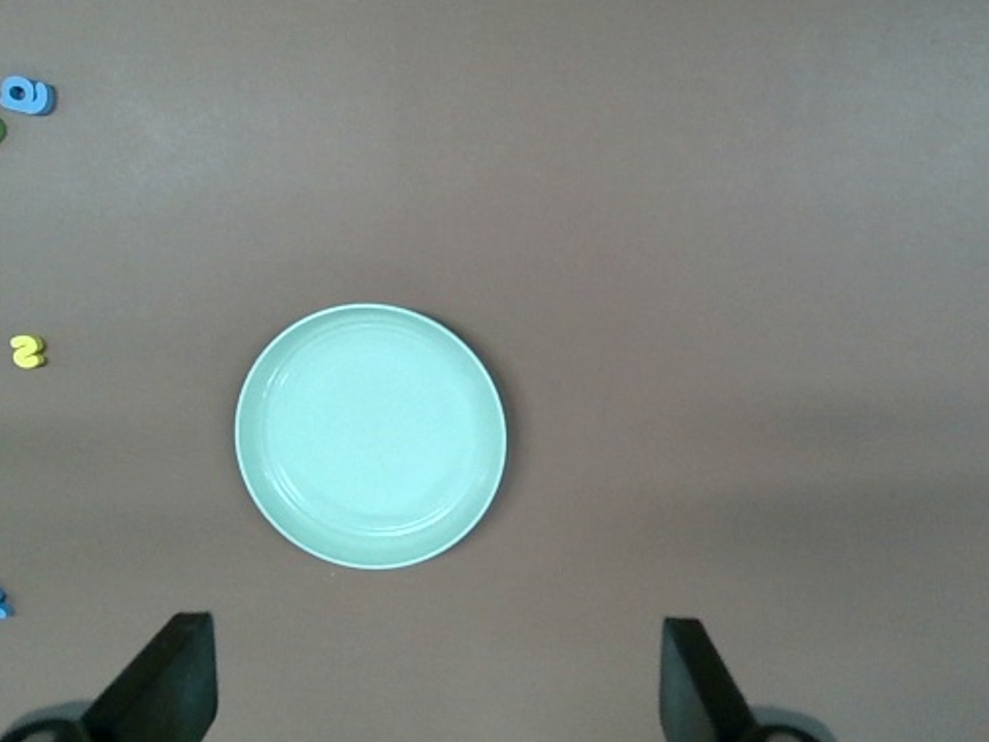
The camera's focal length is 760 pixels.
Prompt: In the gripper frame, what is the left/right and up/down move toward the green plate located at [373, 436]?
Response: Shift 7.7 centimetres to the left and 4.7 centimetres down.

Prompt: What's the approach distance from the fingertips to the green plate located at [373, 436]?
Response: 40.9 centimetres from the fingertips.

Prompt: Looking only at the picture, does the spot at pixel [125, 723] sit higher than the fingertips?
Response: No.

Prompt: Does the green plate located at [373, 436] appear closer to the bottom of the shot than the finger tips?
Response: No.

